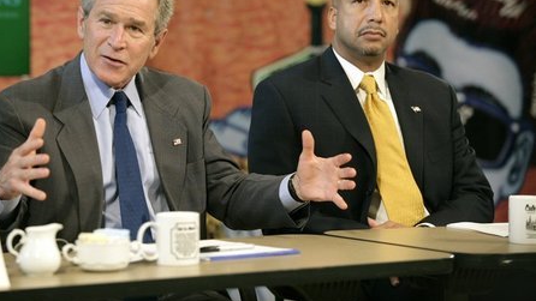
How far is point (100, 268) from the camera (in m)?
4.17
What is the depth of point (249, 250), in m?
4.76
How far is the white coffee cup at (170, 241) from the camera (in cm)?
438.3
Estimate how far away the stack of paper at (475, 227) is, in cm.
584.4
